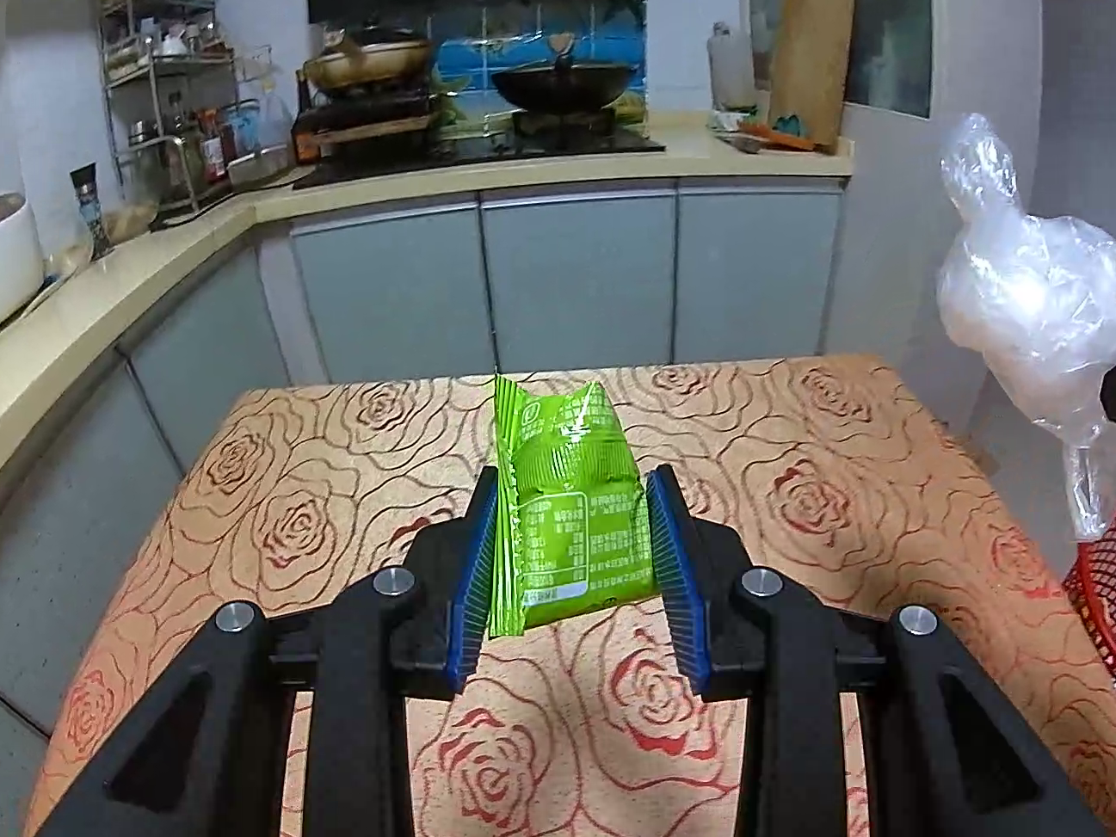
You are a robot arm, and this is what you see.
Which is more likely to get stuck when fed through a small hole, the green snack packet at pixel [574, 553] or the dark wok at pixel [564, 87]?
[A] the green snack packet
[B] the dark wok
[B]
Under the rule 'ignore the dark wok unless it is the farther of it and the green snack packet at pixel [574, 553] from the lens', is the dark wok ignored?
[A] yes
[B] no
[B]
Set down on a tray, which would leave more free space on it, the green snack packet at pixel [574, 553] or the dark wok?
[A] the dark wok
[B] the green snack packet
[B]
